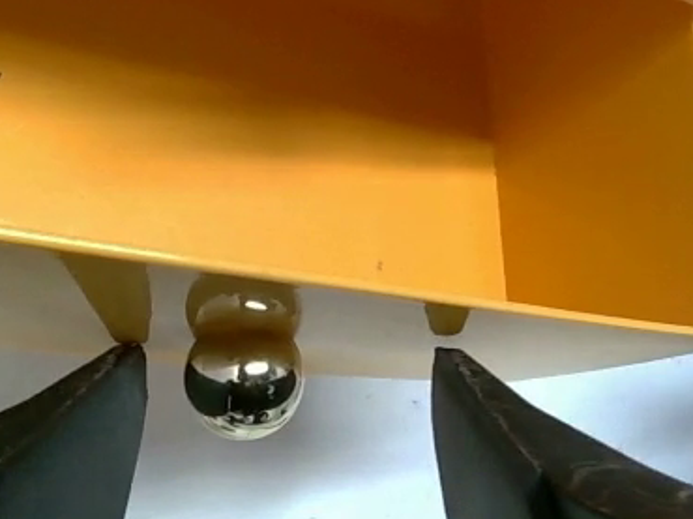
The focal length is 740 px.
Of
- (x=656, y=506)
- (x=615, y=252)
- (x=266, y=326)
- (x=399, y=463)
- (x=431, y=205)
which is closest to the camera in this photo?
(x=656, y=506)

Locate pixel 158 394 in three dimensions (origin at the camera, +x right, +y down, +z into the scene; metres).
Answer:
(-0.069, 0.050, 0.266)

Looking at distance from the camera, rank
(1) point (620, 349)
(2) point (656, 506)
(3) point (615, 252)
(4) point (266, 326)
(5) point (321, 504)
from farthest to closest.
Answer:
1. (5) point (321, 504)
2. (3) point (615, 252)
3. (1) point (620, 349)
4. (4) point (266, 326)
5. (2) point (656, 506)

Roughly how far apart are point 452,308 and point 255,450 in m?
0.178

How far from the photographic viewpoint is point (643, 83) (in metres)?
0.195

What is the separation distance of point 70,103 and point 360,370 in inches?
3.90

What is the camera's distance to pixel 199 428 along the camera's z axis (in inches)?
10.68

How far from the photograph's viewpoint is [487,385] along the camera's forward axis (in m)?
0.119

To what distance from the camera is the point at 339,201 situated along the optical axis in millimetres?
204

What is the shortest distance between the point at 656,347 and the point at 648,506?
0.324ft

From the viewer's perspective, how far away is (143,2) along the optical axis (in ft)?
0.633

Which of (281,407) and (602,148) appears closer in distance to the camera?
(281,407)

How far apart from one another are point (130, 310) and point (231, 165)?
0.242ft

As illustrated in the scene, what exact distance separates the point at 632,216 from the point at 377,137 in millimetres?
73

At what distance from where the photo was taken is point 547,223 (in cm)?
21.6

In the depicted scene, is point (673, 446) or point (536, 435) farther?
point (673, 446)

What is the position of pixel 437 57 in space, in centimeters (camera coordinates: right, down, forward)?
(2.8, -6.4, 23.6)

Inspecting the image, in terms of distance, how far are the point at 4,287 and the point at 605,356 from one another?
132 millimetres

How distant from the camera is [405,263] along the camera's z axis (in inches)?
8.21

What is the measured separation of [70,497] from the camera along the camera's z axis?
0.337 ft

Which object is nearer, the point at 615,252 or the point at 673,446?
the point at 615,252

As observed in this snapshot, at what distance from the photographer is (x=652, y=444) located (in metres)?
0.397

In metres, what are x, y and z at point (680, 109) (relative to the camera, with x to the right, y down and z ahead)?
(0.082, -0.037, 0.186)
